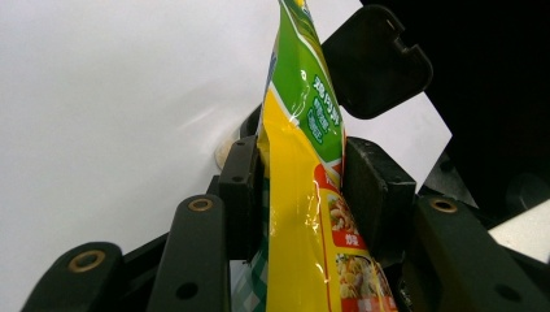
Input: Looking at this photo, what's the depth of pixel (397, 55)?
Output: ~0.193 m
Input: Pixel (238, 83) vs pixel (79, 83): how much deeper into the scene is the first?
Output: ~0.074 m
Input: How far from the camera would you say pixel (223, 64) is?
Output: ~0.300 m
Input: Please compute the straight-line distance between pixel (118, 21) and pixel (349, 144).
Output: ~0.262 m
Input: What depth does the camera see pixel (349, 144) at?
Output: ~0.098 m
